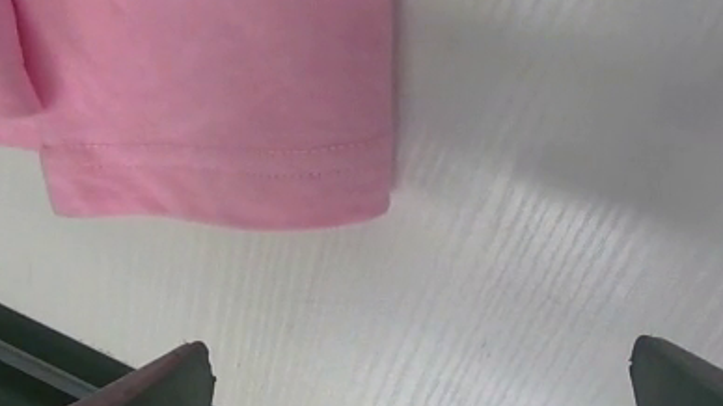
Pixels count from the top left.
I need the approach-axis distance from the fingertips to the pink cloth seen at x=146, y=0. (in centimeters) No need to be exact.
10 cm
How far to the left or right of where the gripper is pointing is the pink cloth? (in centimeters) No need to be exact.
7 cm left
